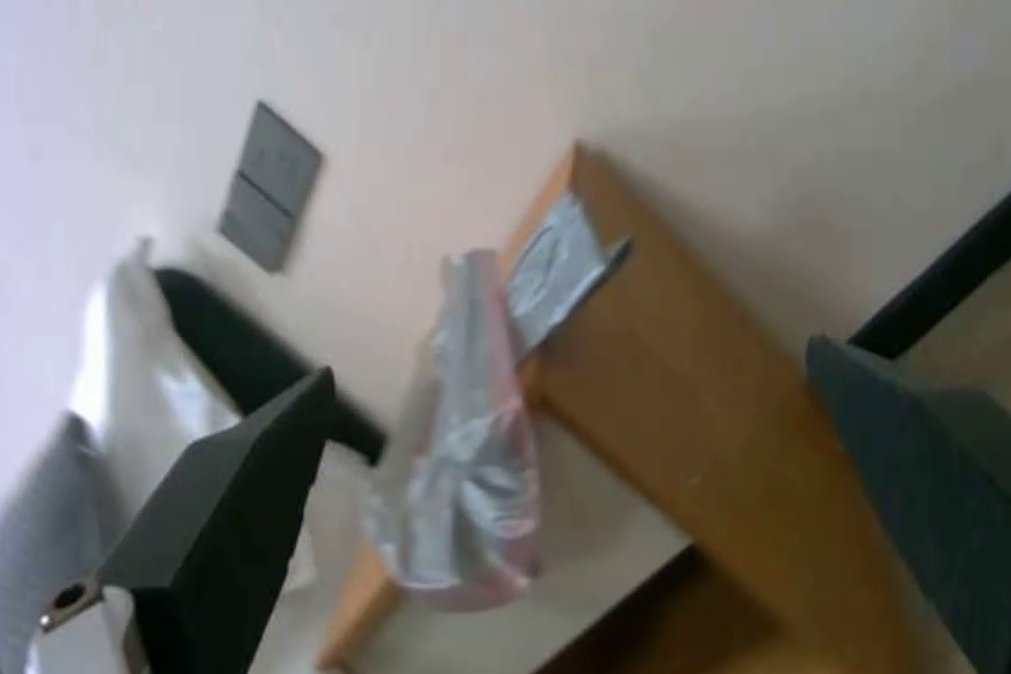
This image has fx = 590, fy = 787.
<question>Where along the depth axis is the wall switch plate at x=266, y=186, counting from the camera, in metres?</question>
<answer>Approx. 0.76 m</answer>
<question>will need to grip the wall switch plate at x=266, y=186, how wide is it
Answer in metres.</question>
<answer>Approx. 0.10 m</answer>
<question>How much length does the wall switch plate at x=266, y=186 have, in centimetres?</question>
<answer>Approx. 17 cm</answer>
